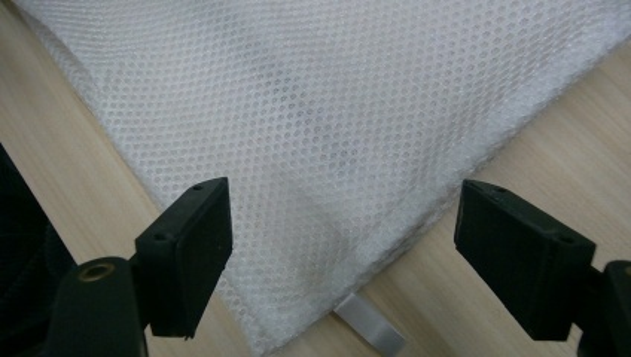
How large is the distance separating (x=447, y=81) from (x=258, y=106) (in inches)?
3.31

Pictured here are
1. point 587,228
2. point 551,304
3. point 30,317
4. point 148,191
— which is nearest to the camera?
point 551,304

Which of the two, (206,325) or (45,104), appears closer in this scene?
(206,325)

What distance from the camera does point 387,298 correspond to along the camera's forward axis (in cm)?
13.1

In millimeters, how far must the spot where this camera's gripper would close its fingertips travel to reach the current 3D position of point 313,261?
38

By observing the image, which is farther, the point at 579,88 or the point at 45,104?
the point at 45,104

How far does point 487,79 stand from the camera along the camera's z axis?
13.6 cm

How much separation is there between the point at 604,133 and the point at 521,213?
0.09 metres

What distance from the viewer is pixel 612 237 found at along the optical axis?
124 mm

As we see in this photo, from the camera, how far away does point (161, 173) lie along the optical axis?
0.15 m

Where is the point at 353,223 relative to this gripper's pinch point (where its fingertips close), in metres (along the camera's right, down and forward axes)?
(0.007, 0.013, 0.024)

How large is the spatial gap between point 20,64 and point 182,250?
0.619 feet

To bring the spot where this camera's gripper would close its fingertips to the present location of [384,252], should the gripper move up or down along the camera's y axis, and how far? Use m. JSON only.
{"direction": "down", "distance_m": 0.023}

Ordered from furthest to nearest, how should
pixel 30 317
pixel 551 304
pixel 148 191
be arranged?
pixel 30 317
pixel 148 191
pixel 551 304

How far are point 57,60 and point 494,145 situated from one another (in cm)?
22.0

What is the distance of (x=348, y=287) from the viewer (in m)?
0.13

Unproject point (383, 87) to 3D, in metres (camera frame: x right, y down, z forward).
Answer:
(0.030, -0.040, 0.142)

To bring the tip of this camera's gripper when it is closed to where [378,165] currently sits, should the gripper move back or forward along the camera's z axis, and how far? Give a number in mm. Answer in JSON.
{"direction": "forward", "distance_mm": 26}

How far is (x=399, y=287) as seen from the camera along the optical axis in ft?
0.43

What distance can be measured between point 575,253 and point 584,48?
4.52 inches

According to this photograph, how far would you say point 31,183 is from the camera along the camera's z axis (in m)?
0.16

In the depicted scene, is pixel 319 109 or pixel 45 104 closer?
pixel 319 109

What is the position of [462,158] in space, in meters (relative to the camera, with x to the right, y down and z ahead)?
(0.060, -0.008, 0.131)

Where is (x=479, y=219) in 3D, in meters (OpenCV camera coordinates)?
(0.043, 0.011, 0.084)

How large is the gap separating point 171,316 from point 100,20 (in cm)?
17.5

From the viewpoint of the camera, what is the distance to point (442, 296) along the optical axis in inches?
5.05

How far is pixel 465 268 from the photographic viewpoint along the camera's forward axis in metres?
0.13
